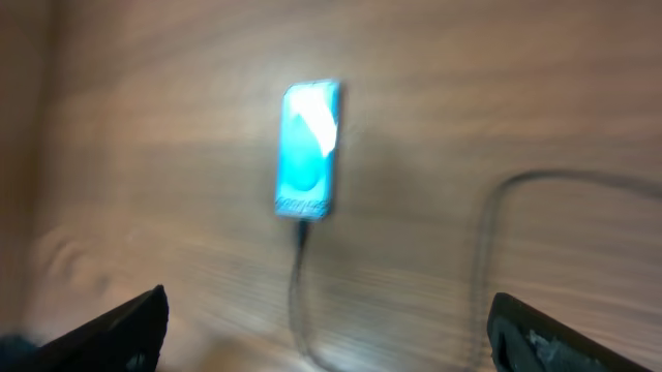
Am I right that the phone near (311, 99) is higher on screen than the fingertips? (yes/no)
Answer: Yes.
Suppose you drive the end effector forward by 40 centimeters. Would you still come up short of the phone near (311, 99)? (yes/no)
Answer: No.
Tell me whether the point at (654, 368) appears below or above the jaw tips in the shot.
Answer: The point at (654, 368) appears below the jaw tips in the shot.
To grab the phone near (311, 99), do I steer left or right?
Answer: Left, I think.
